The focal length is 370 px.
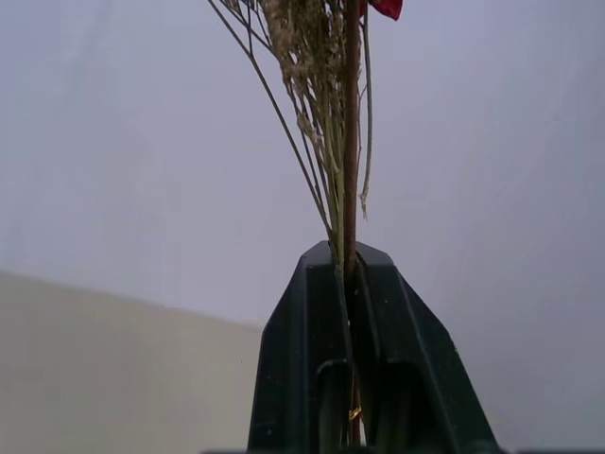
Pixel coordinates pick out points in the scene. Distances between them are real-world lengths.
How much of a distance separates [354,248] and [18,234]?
44.5cm

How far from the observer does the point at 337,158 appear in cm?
7.8

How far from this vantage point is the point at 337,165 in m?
0.077

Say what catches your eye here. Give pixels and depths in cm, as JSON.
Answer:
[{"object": "stems", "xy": [351, 171], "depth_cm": 7.6}]

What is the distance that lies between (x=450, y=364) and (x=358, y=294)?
21mm

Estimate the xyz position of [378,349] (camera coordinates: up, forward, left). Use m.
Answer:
(-0.021, 0.064, -0.013)

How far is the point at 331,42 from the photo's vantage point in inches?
3.09

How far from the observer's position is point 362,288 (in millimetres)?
73

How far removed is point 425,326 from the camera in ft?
0.217

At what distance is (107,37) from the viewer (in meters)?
0.365

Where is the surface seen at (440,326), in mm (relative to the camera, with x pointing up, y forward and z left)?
(-18, 67, -25)

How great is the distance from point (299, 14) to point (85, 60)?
1.242 ft

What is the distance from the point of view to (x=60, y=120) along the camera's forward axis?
375mm

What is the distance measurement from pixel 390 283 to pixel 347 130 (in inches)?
1.29

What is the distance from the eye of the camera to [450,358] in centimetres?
6.3
